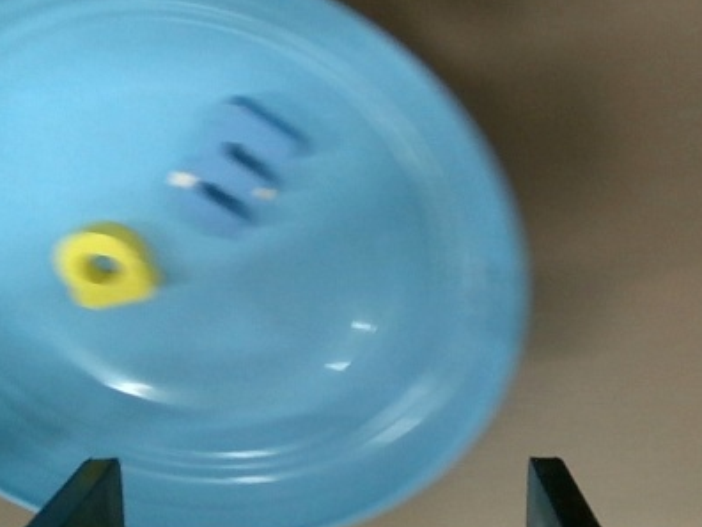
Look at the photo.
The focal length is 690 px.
fingertips to the blue plate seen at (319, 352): 0.059 metres
